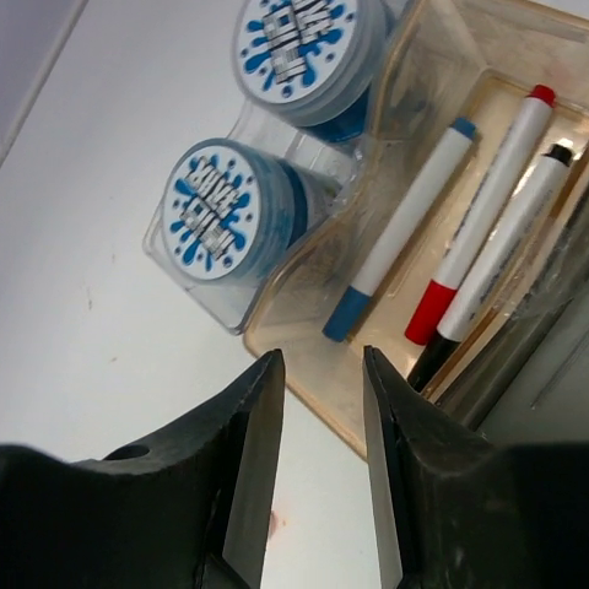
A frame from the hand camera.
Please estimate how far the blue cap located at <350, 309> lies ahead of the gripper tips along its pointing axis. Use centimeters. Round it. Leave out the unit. 7
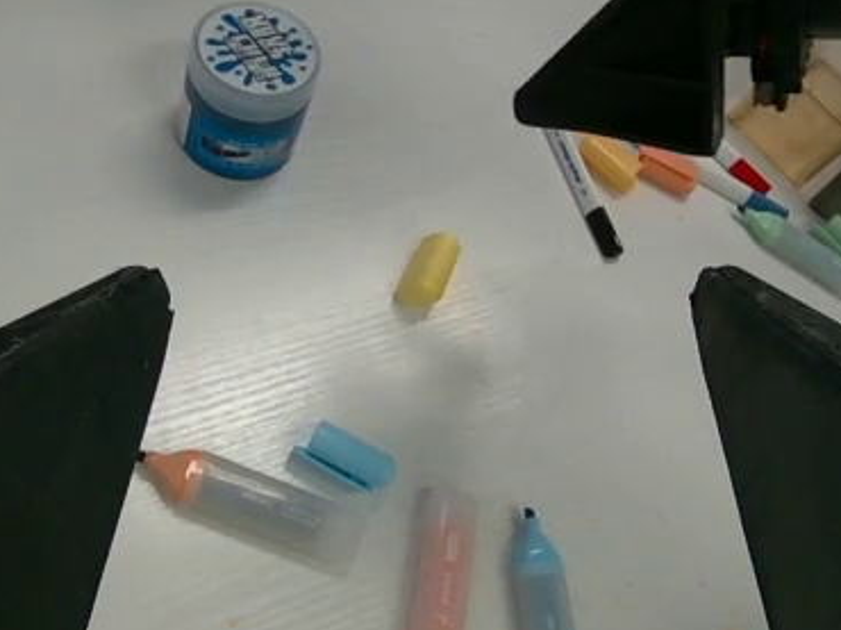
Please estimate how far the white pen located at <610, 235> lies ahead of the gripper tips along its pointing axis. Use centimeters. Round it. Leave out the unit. 23
